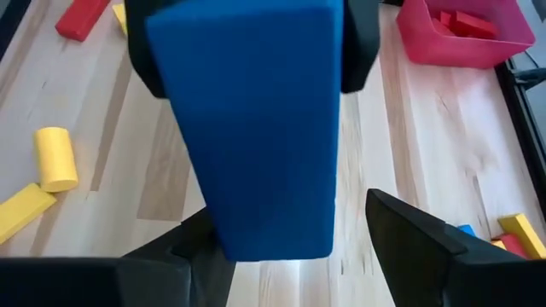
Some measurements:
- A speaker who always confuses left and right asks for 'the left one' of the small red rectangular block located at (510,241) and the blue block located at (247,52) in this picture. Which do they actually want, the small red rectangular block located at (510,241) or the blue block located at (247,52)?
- the small red rectangular block
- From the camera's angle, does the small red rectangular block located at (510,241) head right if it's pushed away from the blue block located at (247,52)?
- yes
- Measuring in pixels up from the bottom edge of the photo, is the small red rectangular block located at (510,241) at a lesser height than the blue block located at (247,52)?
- yes
